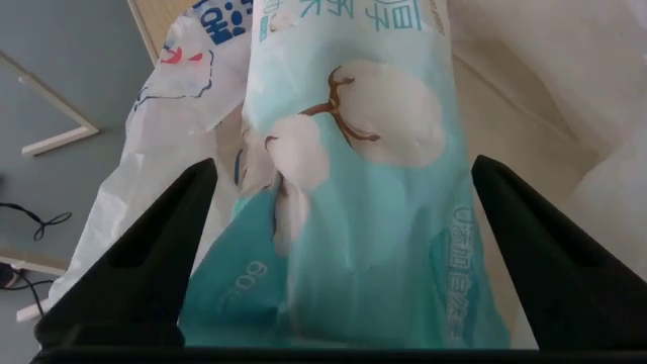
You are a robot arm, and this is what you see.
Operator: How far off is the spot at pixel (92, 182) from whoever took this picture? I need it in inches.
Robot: Roughly 49.5 inches.
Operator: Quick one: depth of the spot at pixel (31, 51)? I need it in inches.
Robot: The spot at pixel (31, 51) sits about 59.8 inches away.
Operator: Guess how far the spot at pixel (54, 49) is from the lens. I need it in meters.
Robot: Looks like 1.531 meters.
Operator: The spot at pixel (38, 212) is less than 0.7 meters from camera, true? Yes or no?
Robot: No
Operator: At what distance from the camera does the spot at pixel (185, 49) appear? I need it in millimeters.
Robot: I'd estimate 192 millimeters.
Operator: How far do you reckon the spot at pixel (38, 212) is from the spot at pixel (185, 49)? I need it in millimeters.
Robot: ~1398 millimeters
